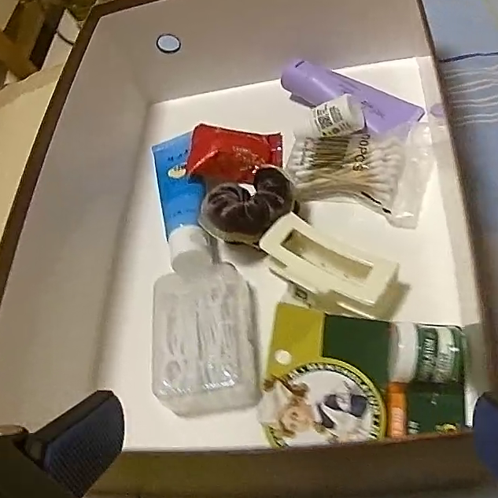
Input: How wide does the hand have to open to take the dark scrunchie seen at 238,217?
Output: Side to side, the width of the dark scrunchie seen at 238,217 is about 6.1 centimetres.
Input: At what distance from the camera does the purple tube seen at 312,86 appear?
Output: The depth of the purple tube seen at 312,86 is 43.2 centimetres.
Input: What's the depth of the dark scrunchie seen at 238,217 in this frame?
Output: Looking through the camera, the dark scrunchie seen at 238,217 is about 35.8 centimetres away.
